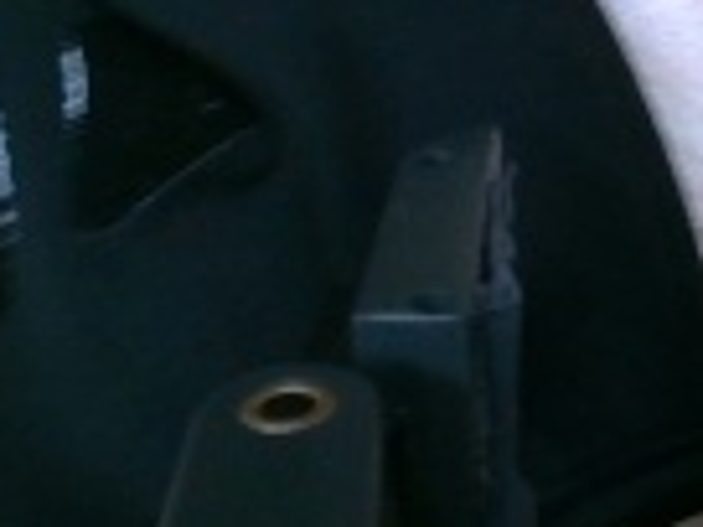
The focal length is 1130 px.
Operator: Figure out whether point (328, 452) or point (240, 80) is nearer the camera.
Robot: For point (240, 80) versus point (328, 452), closer to the camera is point (328, 452).
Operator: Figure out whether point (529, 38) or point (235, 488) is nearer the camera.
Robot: For point (235, 488) versus point (529, 38), closer to the camera is point (235, 488).
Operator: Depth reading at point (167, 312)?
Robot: Judging by eye, point (167, 312) is 12.1 cm from the camera.
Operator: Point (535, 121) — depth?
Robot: The range from the camera to point (535, 121) is 11.6 cm.
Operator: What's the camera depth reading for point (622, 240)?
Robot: Point (622, 240) has a depth from the camera of 10.9 cm.
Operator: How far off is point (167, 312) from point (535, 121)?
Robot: Measured point to point, point (535, 121) and point (167, 312) are 4.2 cm apart.
